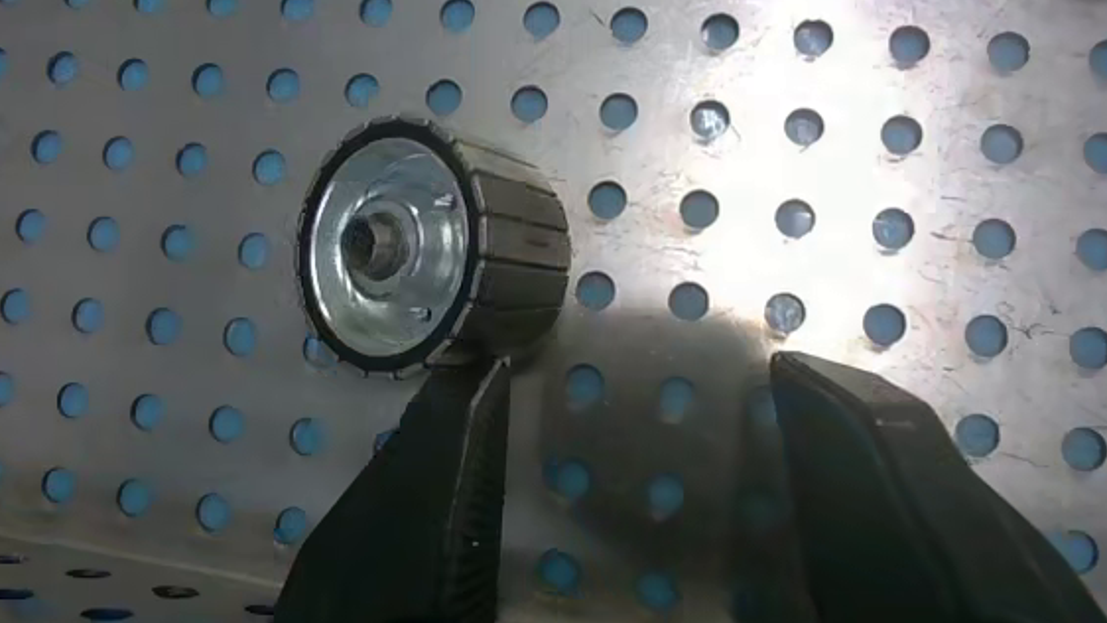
Wider than 8 centimetres? I mean the metal roller near (432,233). Yes or no?
Answer:
No
Could you estimate how far the metal roller near (432,233) is from the camera, in cm? Reply in plain English.
Answer:
The depth at the metal roller near (432,233) is 10.3 centimetres.
